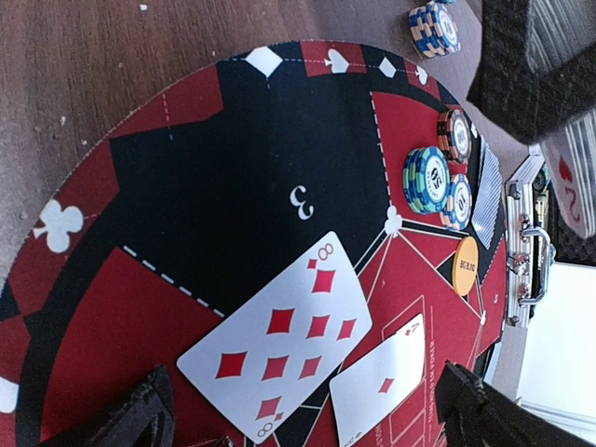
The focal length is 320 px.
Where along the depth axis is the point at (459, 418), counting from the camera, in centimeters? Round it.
8 cm, roughly.

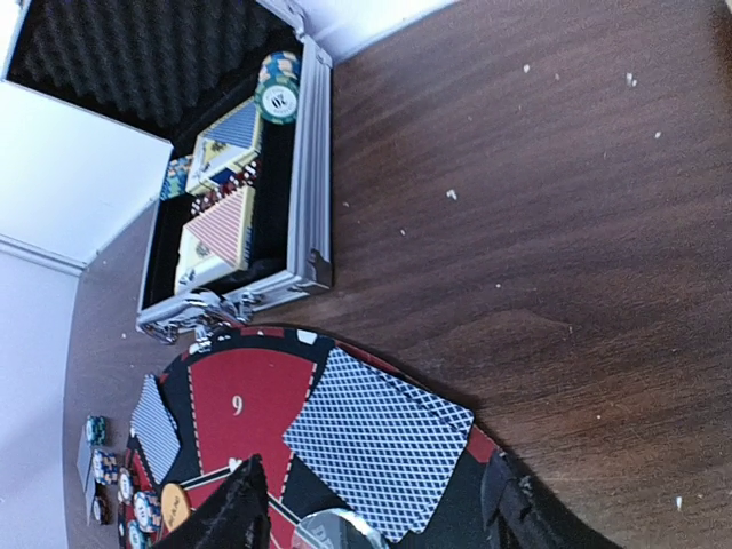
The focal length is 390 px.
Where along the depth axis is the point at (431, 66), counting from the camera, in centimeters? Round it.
23 cm, roughly.

